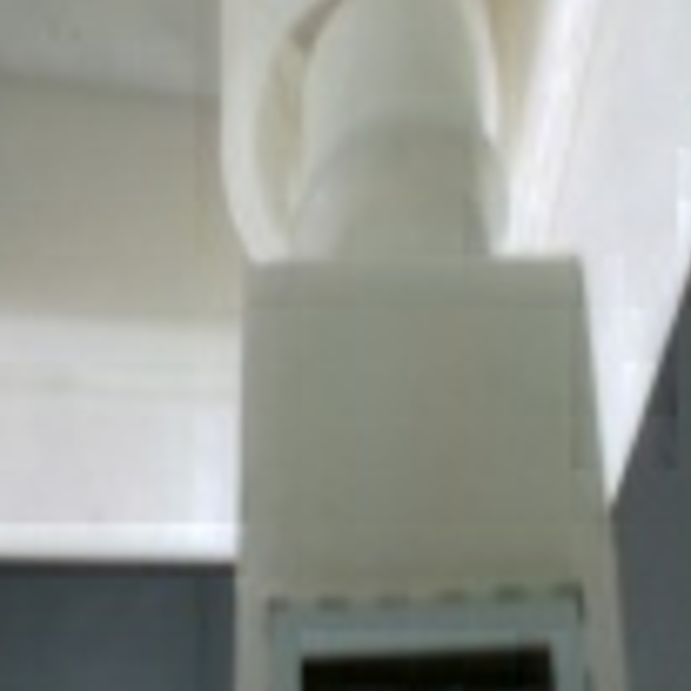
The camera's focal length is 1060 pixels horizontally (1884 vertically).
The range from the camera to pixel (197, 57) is fifteen centimetres.
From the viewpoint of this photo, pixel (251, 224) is thirteen centimetres away.
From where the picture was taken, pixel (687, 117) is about thirteen centimetres away.
